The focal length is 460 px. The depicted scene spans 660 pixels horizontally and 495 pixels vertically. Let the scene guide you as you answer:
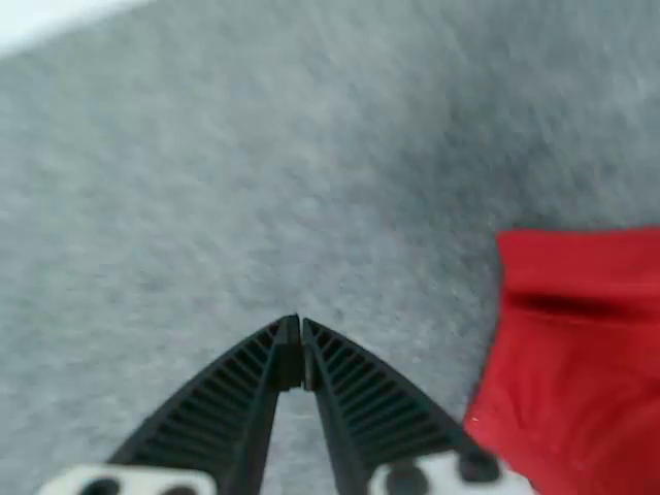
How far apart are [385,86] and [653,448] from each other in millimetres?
220

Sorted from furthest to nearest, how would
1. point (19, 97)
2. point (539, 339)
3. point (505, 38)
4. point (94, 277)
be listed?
point (19, 97) → point (94, 277) → point (505, 38) → point (539, 339)

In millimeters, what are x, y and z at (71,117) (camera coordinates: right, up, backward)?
(-164, 84, -299)

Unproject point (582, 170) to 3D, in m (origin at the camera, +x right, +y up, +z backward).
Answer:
(0.126, 0.039, -0.232)

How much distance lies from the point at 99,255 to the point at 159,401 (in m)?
0.095

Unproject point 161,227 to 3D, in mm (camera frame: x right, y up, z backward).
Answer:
(-99, 12, -275)

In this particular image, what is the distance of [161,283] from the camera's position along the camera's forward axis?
0.271 m

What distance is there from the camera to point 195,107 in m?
0.281

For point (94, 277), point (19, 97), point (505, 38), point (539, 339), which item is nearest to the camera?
point (539, 339)

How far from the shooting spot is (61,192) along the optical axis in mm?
293

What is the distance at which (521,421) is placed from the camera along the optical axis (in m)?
0.223

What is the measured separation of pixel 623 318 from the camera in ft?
0.720

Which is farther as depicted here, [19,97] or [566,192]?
[19,97]

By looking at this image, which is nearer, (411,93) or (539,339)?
(539,339)

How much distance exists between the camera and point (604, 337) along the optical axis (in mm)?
220

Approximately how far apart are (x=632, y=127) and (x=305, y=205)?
0.169m

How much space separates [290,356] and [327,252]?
0.135m

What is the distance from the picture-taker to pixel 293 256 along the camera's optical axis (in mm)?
256

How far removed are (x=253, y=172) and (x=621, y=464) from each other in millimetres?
234

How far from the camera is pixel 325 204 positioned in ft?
0.842

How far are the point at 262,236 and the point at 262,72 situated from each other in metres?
0.098

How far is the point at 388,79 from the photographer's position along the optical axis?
26.0cm
